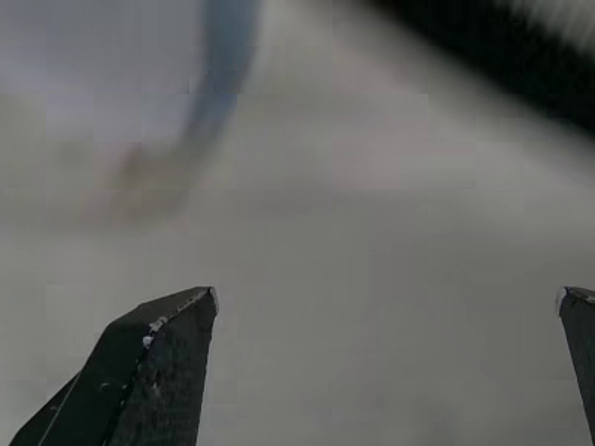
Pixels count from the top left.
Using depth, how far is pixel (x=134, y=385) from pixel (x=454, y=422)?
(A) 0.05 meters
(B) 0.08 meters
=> B
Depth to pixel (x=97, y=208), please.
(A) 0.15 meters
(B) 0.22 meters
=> A
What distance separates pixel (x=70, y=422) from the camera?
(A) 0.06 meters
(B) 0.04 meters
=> A
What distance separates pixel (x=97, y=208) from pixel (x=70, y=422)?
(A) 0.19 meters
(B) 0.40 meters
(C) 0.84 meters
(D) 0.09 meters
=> D
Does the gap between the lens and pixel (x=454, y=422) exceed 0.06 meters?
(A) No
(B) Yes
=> B
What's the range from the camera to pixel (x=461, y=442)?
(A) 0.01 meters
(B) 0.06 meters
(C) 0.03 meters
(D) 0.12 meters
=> D
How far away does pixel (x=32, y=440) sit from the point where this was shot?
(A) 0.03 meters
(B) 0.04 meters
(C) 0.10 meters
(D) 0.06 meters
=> D
